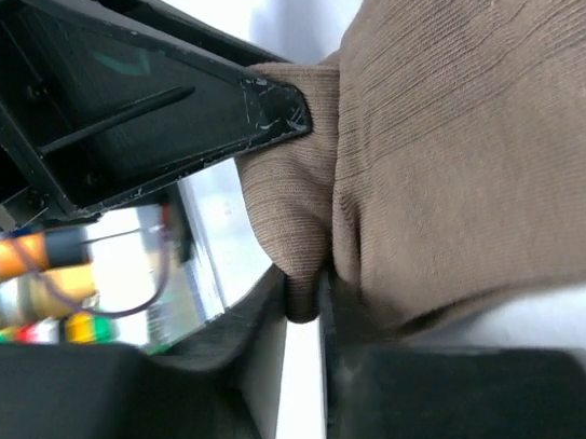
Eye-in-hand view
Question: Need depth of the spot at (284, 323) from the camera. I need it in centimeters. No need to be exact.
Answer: about 13 centimeters

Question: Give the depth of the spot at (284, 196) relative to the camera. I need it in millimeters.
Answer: about 131 millimeters

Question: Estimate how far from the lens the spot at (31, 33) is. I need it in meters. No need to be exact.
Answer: about 0.12 meters

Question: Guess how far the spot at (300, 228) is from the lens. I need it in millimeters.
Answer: about 130 millimeters

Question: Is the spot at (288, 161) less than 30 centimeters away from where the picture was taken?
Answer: yes

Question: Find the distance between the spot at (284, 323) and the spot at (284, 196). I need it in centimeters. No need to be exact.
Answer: about 4 centimeters

